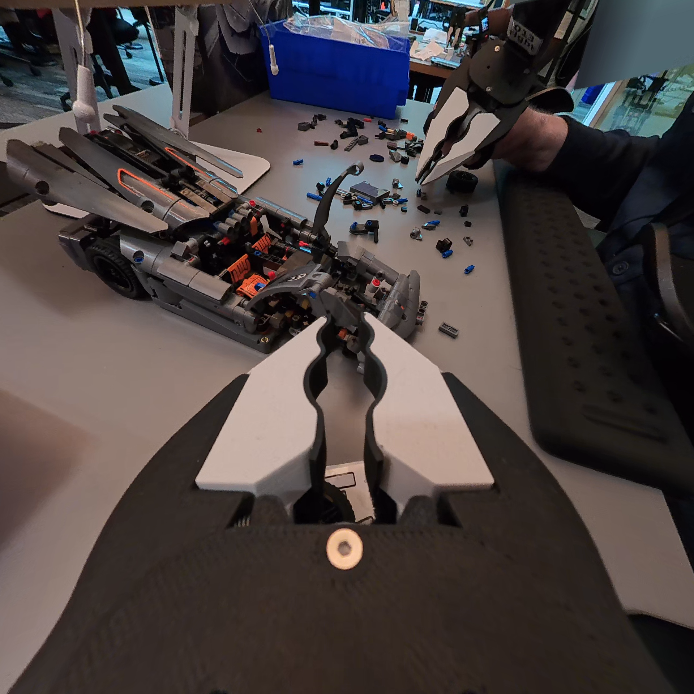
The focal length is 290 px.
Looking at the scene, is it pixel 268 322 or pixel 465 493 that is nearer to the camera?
pixel 465 493

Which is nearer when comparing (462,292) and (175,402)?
(175,402)

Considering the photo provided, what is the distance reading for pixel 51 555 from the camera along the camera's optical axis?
135 millimetres

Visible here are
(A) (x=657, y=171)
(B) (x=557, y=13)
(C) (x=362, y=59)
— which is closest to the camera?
(B) (x=557, y=13)

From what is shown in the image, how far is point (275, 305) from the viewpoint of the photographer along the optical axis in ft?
0.66

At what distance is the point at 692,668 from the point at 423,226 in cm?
37.2

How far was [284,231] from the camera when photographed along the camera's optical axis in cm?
24.7

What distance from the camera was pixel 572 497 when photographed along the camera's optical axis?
0.18 m

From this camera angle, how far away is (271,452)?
6.9 cm

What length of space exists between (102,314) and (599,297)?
426mm

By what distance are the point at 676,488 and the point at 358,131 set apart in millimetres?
646

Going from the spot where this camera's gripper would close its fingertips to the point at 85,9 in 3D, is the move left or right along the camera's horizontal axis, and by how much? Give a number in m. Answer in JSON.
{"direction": "left", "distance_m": 0.181}

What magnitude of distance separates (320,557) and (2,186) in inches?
19.51

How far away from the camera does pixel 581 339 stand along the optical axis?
0.768ft

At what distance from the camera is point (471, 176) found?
437 mm

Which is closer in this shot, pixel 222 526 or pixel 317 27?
pixel 222 526

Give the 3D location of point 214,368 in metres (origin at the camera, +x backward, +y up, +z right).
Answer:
(-0.205, -0.015, -0.093)

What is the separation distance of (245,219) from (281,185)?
0.20m

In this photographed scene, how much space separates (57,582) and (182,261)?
177 millimetres

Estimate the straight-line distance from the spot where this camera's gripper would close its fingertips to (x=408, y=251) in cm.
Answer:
20.3

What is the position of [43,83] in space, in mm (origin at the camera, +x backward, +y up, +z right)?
(-2541, 2301, -2648)

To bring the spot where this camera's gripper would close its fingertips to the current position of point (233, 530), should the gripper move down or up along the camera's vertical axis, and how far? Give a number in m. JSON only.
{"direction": "down", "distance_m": 0.048}

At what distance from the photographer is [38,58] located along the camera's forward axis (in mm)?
2682

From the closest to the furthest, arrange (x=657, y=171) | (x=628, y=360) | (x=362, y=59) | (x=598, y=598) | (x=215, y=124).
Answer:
(x=598, y=598)
(x=628, y=360)
(x=657, y=171)
(x=215, y=124)
(x=362, y=59)

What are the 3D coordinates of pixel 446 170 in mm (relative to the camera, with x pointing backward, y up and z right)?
(-338, 204, 115)

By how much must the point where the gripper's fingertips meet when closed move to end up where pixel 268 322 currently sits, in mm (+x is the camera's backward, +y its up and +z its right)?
(-59, 2, -57)

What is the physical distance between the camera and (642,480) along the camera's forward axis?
18.5 cm
